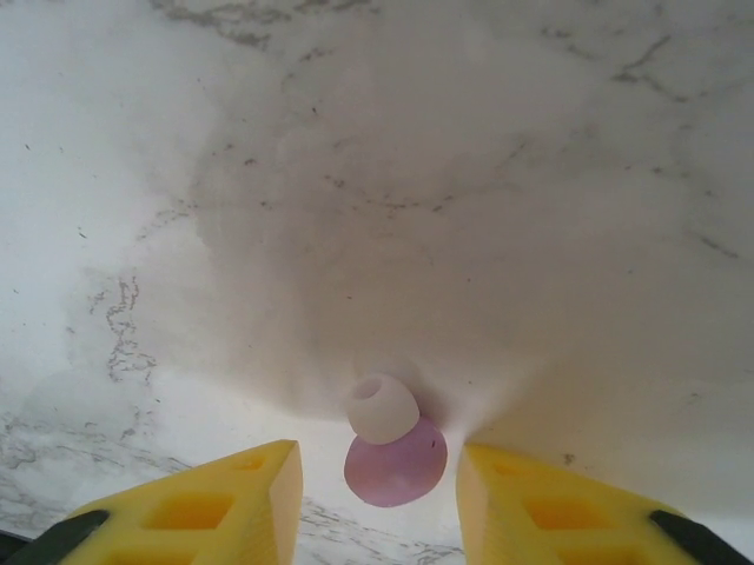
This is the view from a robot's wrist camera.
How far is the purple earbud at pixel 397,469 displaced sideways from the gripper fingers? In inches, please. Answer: 0.1 right
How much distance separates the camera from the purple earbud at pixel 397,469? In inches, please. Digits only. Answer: 3.3
